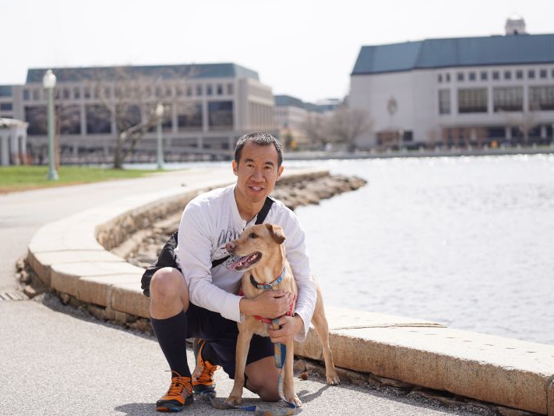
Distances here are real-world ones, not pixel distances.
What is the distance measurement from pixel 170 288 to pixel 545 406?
2087 mm

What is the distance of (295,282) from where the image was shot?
5.15 m

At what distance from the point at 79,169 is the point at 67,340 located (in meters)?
44.3

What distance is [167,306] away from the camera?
499 cm

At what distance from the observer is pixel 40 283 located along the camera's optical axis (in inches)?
384

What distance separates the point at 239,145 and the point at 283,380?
52.9 inches

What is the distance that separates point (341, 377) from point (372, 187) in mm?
45709

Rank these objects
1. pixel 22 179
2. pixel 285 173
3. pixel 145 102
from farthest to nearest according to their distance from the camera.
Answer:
pixel 145 102
pixel 285 173
pixel 22 179

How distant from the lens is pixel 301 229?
17.1 feet

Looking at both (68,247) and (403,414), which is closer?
(403,414)

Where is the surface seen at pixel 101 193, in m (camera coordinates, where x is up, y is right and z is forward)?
(0.46, -5.70, 28.89)

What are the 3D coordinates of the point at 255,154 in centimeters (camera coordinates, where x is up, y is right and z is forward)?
(30, -12, 498)

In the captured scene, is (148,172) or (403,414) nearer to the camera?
(403,414)

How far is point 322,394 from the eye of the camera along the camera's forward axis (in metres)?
5.38

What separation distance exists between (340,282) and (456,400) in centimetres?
1145

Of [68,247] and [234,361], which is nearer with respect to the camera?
[234,361]

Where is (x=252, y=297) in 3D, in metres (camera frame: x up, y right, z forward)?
(-0.48, -0.13, 4.80)

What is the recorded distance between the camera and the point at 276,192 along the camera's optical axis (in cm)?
3600

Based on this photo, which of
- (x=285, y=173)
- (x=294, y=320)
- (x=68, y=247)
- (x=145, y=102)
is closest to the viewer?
(x=294, y=320)

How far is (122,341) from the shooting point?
23.2ft

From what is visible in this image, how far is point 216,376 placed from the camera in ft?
19.8

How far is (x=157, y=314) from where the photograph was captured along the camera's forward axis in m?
5.02

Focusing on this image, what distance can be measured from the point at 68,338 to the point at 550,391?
4.08m
